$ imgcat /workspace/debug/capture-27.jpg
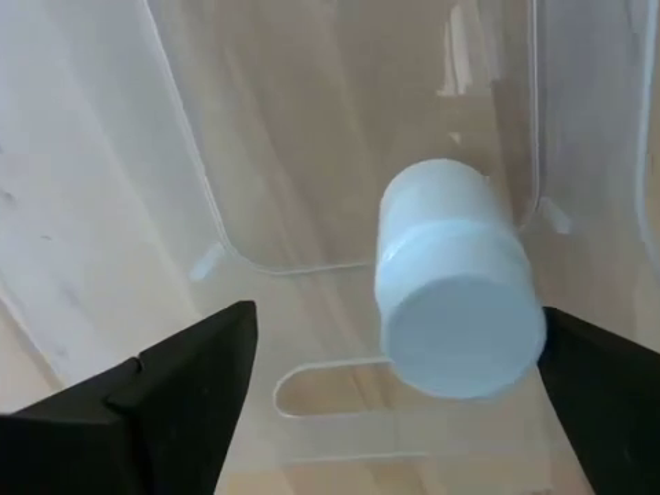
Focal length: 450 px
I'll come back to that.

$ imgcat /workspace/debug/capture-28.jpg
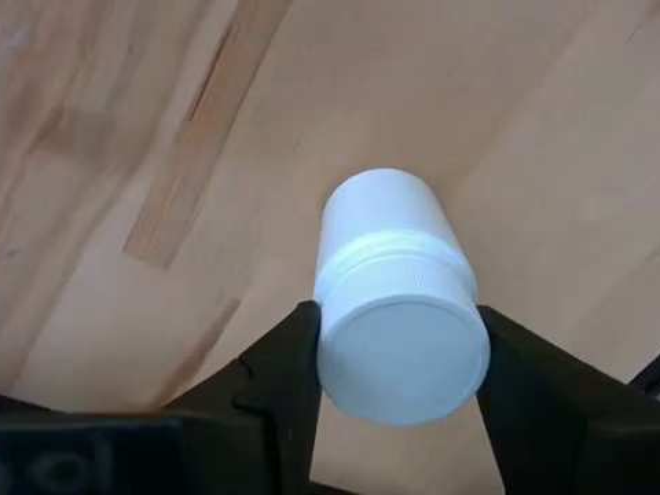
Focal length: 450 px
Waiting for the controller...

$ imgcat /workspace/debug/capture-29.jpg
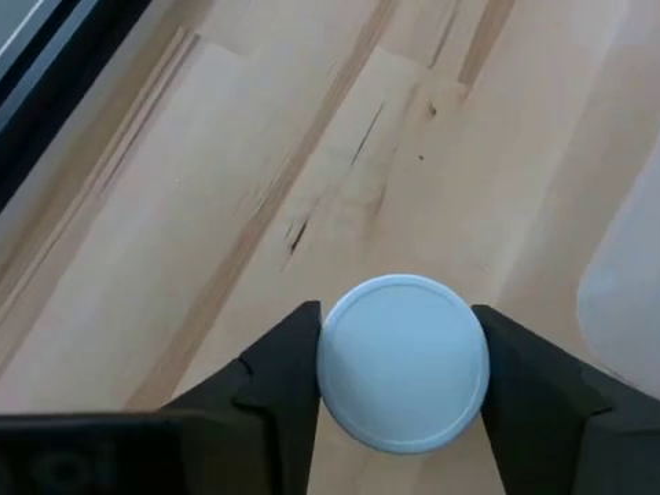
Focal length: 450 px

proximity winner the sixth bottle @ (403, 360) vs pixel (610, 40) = the sixth bottle @ (403, 360)
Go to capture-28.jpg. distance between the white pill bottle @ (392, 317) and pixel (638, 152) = 13.2 cm
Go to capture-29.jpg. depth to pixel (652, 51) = 17.6 cm
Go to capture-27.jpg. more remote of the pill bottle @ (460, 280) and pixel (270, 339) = pixel (270, 339)
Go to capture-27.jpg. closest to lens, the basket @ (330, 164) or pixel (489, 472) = the basket @ (330, 164)
